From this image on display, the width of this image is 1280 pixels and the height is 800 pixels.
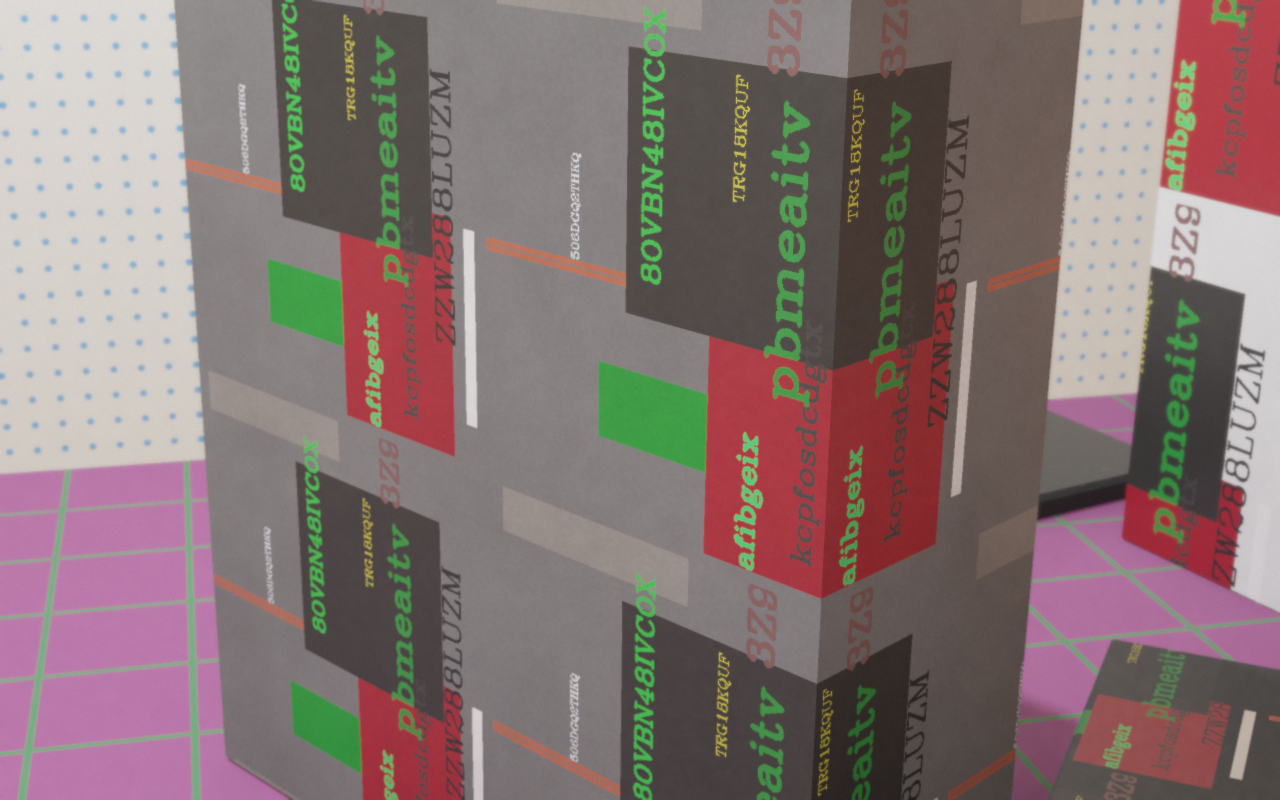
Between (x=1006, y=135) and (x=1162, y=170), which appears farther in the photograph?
(x=1162, y=170)

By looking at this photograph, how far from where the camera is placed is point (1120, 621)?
0.493 metres

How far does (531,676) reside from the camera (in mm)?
329

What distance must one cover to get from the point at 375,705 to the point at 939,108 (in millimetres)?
176

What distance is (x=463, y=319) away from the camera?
1.049ft

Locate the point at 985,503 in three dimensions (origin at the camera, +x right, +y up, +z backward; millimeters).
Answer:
(58, -17, -304)

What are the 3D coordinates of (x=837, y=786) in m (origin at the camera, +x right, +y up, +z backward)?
(0.032, -0.062, -0.291)

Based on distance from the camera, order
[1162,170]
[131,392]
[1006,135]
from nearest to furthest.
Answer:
1. [1006,135]
2. [1162,170]
3. [131,392]

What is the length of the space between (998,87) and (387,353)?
12.5 centimetres

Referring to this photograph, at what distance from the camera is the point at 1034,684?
0.457 m

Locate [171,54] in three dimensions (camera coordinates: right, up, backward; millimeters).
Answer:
(-224, 165, -862)

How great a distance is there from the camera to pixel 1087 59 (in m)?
0.979

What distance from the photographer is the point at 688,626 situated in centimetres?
29.7

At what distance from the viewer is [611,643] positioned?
0.311m

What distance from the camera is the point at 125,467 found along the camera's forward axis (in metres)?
0.593

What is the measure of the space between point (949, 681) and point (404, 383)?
11.3cm

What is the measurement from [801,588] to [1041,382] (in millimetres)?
62

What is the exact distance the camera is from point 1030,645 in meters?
0.478

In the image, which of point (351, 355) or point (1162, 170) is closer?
point (351, 355)

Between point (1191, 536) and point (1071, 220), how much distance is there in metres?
0.512

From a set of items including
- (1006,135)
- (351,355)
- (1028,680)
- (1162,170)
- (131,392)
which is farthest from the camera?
(131,392)

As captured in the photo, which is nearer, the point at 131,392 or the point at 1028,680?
the point at 1028,680

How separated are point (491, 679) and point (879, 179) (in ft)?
0.428
